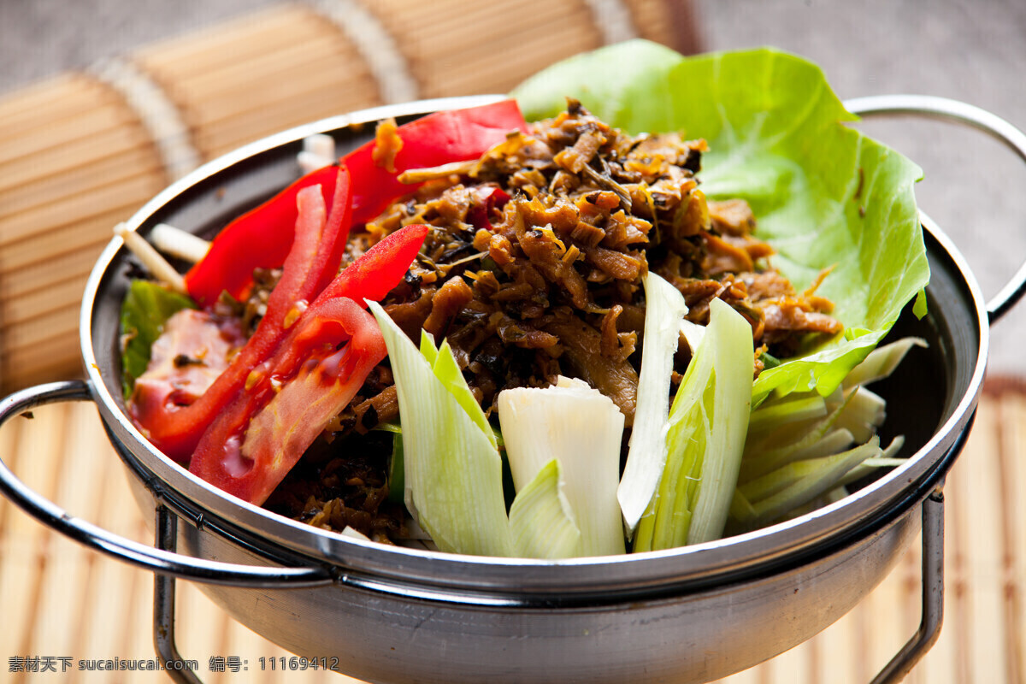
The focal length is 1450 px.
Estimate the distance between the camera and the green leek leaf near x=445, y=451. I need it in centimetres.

28.1 cm

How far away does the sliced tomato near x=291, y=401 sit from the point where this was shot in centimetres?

29.8 cm

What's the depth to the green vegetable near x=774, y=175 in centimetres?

38.2 cm

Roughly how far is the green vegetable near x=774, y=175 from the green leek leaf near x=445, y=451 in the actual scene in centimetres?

14.5 cm

